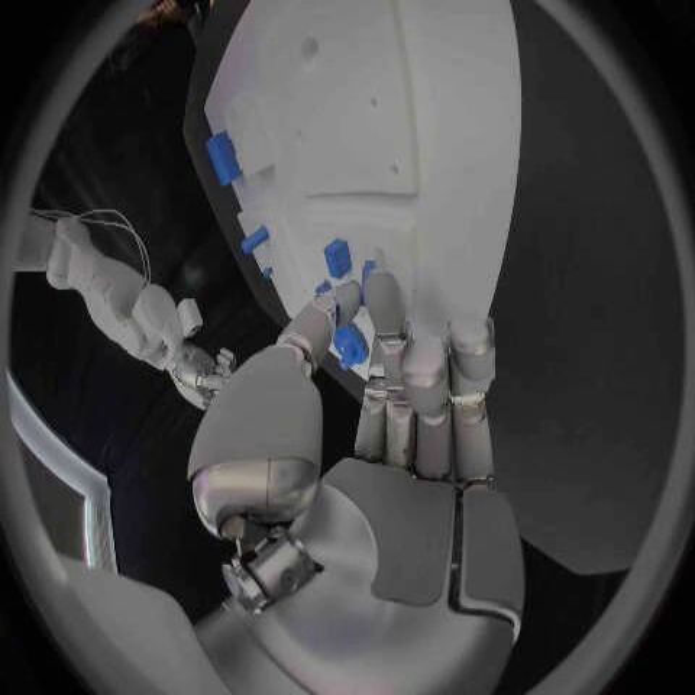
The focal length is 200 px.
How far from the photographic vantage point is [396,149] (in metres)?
0.081

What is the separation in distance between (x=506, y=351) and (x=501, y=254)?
6.0cm

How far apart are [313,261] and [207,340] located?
4.320 feet

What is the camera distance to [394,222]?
0.369 feet

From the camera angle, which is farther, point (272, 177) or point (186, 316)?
point (186, 316)

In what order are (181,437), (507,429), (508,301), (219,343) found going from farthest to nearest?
(219,343) > (181,437) > (507,429) > (508,301)

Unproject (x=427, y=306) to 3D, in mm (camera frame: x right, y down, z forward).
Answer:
(57, -25, 140)

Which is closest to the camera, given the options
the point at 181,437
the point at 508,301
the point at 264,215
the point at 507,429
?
the point at 508,301

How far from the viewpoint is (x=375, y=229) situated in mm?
121

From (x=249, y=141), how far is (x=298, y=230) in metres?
0.095

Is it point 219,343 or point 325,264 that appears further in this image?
point 219,343

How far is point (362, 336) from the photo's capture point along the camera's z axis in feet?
0.760

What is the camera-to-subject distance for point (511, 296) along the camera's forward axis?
0.298ft

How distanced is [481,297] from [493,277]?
1.4cm

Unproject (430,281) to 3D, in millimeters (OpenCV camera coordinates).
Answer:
(54, -36, 125)

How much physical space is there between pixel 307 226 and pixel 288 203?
0.037 m

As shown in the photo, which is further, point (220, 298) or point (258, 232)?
point (220, 298)

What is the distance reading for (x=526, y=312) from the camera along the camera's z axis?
87 millimetres

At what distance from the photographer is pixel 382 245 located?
0.411 ft

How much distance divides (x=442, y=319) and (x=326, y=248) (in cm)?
9.7

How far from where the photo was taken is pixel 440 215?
9.3 cm

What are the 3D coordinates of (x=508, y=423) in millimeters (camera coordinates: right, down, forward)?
(145, 56, 143)

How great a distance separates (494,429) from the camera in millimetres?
163
